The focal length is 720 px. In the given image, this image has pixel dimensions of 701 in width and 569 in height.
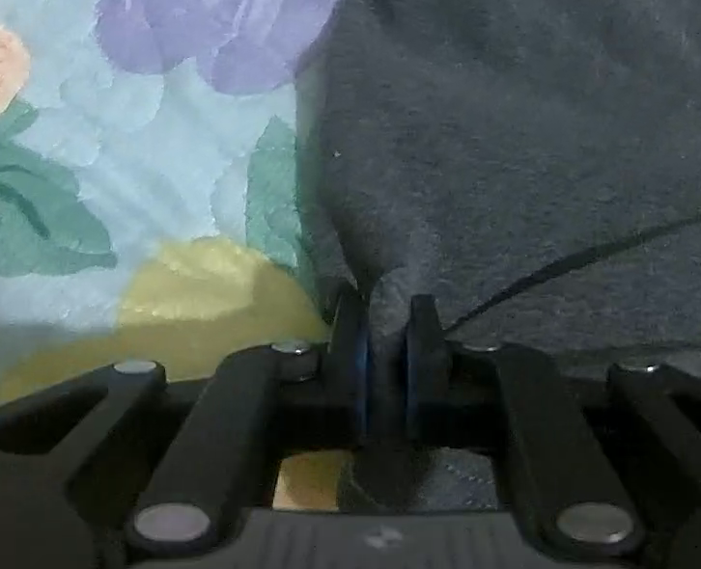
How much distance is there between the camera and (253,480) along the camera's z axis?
0.248 ft

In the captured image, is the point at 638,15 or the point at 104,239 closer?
the point at 104,239

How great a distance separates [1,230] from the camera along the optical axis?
0.507 ft

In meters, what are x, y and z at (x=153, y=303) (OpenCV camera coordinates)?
(-0.044, 0.005, 0.158)

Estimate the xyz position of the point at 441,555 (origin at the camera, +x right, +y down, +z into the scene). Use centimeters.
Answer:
(0.8, 2.5, 6.3)

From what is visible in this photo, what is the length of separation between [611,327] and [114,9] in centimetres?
16.0

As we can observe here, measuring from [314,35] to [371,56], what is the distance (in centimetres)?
1.9

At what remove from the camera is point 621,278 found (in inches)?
6.41

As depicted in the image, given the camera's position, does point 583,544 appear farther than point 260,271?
No

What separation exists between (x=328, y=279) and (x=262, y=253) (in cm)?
1.8

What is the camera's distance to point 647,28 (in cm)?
18.8

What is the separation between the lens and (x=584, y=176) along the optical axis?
173 mm

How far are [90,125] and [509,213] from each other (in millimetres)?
111

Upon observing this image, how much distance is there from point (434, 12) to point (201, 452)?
14.9cm

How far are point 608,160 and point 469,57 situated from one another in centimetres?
4.7

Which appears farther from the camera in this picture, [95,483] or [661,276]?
[661,276]

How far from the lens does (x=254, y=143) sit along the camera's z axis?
0.596 feet

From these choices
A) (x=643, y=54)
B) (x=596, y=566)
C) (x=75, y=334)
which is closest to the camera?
(x=596, y=566)

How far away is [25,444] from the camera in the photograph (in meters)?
0.084

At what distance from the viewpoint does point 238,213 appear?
0.176m

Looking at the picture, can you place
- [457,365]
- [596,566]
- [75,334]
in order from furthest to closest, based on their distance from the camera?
[75,334] > [457,365] > [596,566]

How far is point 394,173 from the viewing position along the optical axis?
0.174 m

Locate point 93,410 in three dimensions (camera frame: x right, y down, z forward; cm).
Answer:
(-3.2, 1.7, 8.6)
